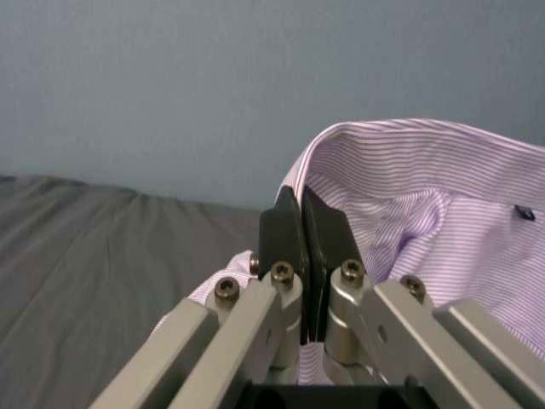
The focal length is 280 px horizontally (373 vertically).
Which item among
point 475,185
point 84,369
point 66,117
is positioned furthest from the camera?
point 66,117

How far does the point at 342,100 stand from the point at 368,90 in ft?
0.135

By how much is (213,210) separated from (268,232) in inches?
17.62

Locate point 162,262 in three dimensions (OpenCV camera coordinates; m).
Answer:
(-0.171, 0.067, 0.436)

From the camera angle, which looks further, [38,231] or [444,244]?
[38,231]

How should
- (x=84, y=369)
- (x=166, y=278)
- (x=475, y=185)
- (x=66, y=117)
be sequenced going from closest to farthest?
(x=475, y=185)
(x=84, y=369)
(x=166, y=278)
(x=66, y=117)

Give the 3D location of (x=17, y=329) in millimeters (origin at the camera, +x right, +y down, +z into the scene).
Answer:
(-325, 118, 353)

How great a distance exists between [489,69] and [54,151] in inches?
31.13

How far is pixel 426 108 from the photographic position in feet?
1.478

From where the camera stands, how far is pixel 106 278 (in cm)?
41.2

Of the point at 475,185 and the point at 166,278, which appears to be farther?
the point at 166,278

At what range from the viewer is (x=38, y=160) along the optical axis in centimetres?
57.5

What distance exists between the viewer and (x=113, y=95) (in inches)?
19.51

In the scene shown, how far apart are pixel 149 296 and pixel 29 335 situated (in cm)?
14.3

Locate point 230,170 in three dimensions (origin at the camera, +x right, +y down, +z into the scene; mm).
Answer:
(-78, -51, 538)

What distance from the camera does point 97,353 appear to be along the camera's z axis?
1.106 ft

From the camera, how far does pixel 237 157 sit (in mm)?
524

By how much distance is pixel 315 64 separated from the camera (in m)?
0.439

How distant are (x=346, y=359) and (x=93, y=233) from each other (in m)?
0.503

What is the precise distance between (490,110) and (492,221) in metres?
0.358

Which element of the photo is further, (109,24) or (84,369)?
(109,24)

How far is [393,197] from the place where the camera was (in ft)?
0.561

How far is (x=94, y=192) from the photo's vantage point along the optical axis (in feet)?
1.811
